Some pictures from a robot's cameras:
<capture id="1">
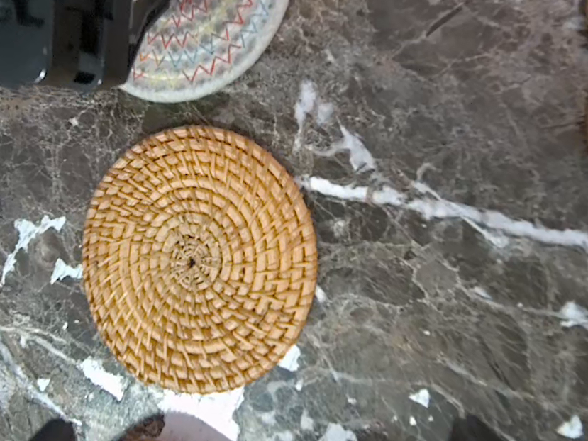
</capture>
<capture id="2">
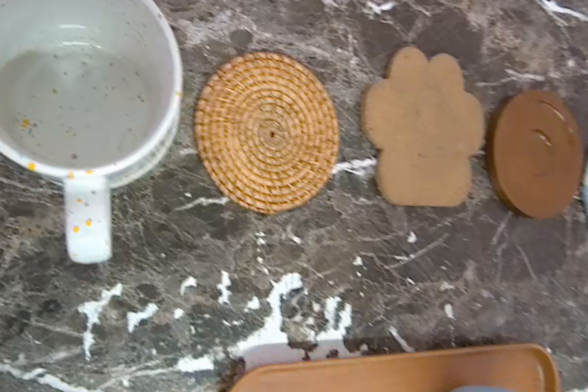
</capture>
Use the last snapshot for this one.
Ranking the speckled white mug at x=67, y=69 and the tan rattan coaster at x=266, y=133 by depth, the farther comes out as the tan rattan coaster.
